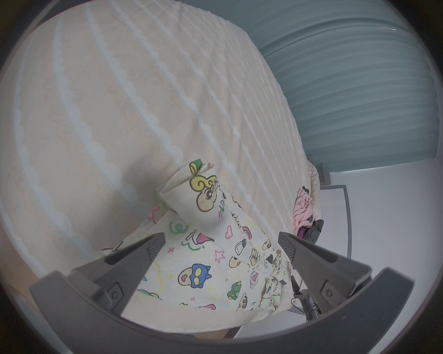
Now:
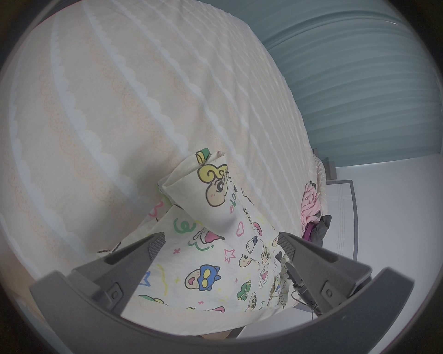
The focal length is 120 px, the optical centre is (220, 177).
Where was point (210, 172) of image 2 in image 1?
[200, 182]
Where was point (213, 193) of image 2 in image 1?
[203, 200]
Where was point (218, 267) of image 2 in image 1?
[209, 267]
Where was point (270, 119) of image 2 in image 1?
[263, 128]
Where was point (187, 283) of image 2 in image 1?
[180, 279]
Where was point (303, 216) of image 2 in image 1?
[295, 220]
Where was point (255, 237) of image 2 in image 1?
[244, 240]
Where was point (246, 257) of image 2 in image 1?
[235, 258]
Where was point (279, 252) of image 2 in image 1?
[270, 255]
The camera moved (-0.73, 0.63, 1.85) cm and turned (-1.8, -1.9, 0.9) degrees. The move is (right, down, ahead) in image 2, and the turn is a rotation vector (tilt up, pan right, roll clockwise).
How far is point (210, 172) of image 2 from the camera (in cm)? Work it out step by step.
Same point in image 1: (200, 182)
Lens distortion: small
With the camera's turn undone = (200, 182) rotated by (1.8, 1.9, -0.9) degrees = (204, 178)
Parallax in x = 204 − 210 = -6 px, too small to triangulate
Estimated depth ≈ 10.8 cm
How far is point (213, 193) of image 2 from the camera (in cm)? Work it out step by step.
Same point in image 1: (203, 200)
Lens distortion: small
With the camera's turn undone = (203, 200) rotated by (1.8, 1.9, -0.9) degrees = (207, 196)
Parallax in x = 207 − 213 = -6 px, too small to triangulate
Estimated depth ≈ 10.9 cm
